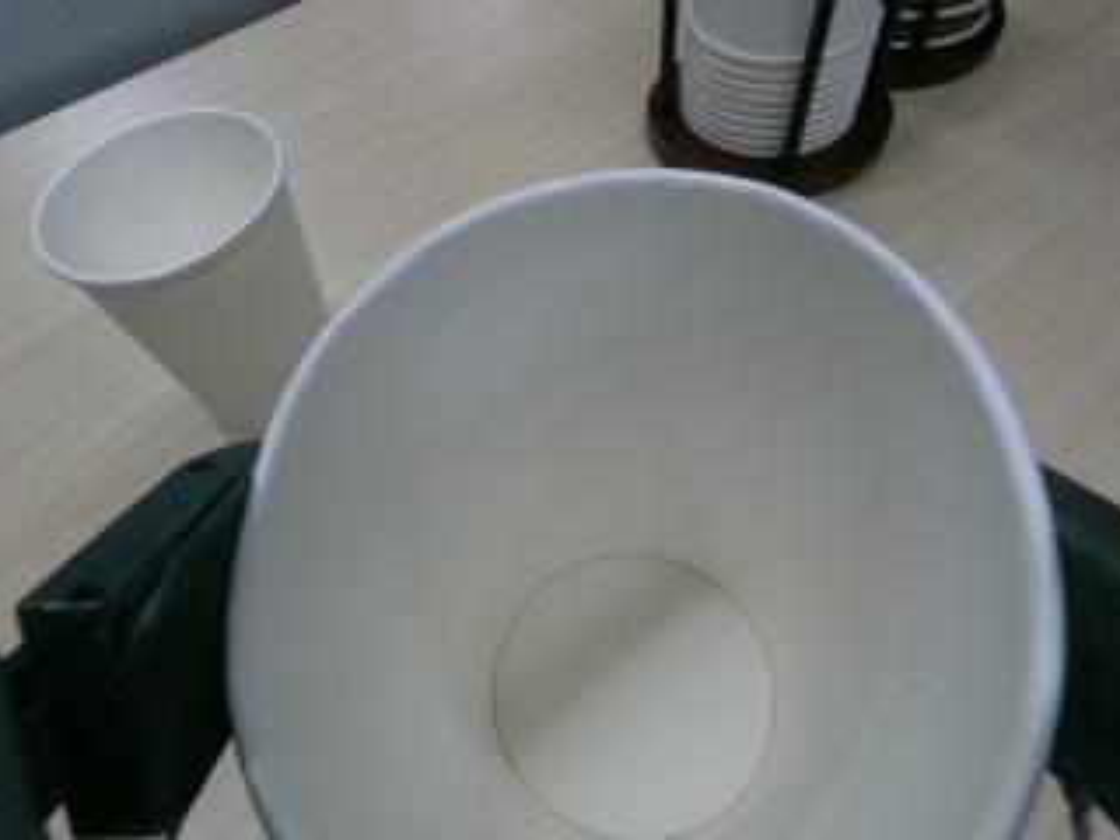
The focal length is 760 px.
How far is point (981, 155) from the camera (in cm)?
32.0
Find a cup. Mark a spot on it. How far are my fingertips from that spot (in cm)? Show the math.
Where the fingertips would meet: at (604, 471), depth ≈ 11.4 cm
Cup: at (166, 215), depth ≈ 24.9 cm
Forward = object depth − fingertip depth = 24.9 − 11.4 = 13.5 cm
Right of the fingertips ≈ -13.2 cm
Down from the fingertips ≈ -7.5 cm
Total distance = √(forward² + right² + down²) = √(13.5² + (-13.2)² + (-7.5)²) = 20.3 cm
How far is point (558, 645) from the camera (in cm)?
16.0
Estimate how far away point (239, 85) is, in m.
0.419
